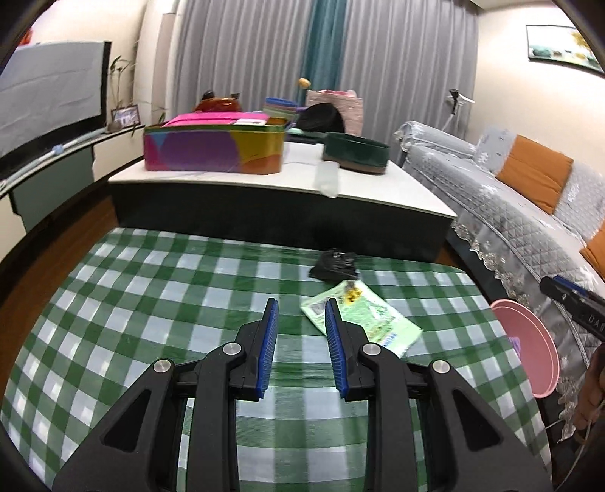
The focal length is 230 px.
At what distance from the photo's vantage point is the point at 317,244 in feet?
1.168

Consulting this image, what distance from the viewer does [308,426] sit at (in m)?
0.155

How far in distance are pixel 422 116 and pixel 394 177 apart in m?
2.019

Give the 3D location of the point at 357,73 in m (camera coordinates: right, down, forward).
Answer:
(0.488, -1.556, 1.622)

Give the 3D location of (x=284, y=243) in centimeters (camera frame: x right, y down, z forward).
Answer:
(-2.8, -0.6, 35.5)

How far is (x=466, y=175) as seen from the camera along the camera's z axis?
0.878 metres

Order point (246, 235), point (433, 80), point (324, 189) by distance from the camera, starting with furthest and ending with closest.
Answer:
1. point (433, 80)
2. point (246, 235)
3. point (324, 189)

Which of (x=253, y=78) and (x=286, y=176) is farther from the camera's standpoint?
(x=253, y=78)

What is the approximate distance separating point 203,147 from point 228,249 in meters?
0.161

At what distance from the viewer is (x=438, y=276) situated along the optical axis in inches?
13.88

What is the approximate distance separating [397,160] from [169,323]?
2.304 m

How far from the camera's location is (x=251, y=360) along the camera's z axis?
2.88 inches

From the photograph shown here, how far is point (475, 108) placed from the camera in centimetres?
155.5

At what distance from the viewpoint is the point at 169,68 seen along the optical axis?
1224mm

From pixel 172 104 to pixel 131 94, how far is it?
0.448m

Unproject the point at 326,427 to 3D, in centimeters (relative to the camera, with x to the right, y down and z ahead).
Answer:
(2.0, 15.4, 15.4)

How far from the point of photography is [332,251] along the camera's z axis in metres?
0.336

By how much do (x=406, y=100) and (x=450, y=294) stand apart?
2164 mm

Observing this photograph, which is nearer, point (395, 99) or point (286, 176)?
point (286, 176)

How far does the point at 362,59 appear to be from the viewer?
153.5cm

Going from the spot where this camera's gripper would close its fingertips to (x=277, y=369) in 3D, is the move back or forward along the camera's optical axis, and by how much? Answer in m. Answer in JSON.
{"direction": "forward", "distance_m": 0.069}

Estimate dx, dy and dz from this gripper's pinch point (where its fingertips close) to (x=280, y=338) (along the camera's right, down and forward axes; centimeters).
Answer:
(-2.3, 6.1, 9.8)

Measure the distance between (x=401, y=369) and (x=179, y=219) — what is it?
36.1 centimetres

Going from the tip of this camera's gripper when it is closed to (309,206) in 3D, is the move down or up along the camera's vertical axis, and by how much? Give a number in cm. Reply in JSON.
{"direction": "up", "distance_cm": 9.1}

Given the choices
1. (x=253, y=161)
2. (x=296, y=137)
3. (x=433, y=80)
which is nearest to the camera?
(x=253, y=161)

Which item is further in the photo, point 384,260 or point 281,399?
point 384,260

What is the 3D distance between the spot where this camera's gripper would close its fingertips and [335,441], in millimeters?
132
